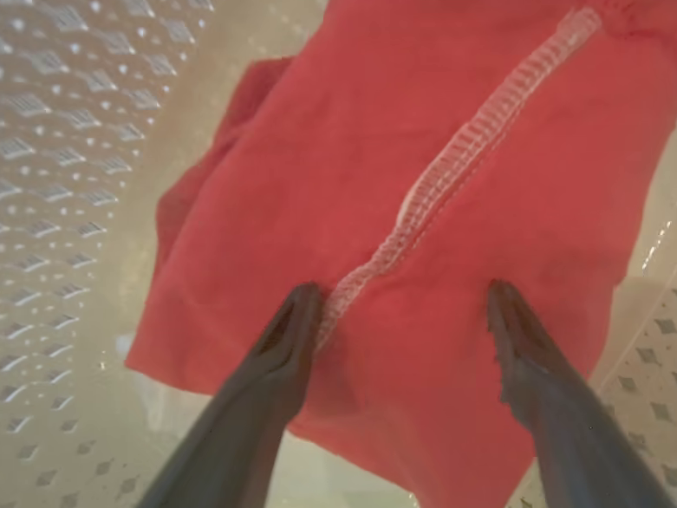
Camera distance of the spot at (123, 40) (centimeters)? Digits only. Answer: 12.1
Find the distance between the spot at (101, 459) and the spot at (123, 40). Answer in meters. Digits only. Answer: 0.163
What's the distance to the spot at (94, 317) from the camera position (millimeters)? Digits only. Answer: 183
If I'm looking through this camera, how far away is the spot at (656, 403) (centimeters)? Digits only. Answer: 12.4
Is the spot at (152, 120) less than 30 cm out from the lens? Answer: yes
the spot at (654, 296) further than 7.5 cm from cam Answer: yes
